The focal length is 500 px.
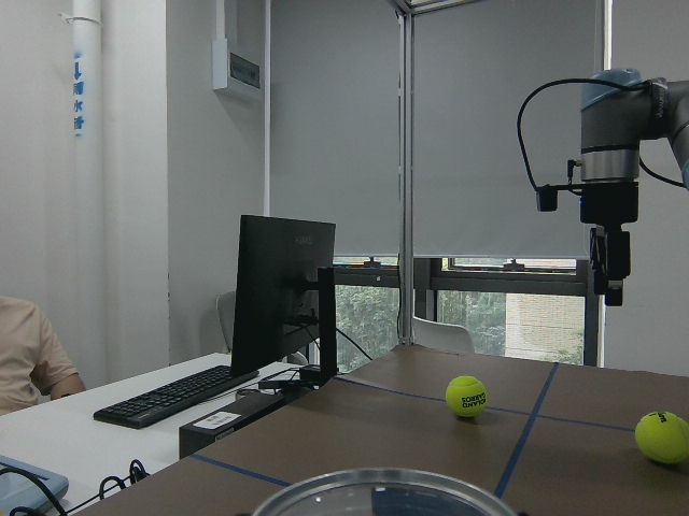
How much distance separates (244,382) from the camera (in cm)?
126.0

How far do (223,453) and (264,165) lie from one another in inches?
80.00

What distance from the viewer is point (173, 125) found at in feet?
6.719

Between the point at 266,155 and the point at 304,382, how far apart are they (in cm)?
165.3

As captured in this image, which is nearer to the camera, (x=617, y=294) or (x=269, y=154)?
(x=617, y=294)

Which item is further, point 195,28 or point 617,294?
point 195,28

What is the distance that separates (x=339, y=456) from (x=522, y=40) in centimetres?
191.9

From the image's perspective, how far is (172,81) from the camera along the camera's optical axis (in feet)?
6.701

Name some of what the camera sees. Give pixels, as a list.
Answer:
- holder [377, 474]

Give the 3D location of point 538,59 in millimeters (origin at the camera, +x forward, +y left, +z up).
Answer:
(2006, -781, 807)

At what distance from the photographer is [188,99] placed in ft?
6.945

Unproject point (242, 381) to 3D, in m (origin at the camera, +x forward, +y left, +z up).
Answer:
(1.259, 0.256, -0.305)

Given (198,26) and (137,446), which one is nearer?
(137,446)

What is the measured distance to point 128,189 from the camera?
2.096 meters

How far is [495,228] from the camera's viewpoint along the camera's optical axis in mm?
2101

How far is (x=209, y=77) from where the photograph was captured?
2.226 metres

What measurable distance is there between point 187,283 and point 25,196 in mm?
750

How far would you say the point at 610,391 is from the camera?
96.8 cm
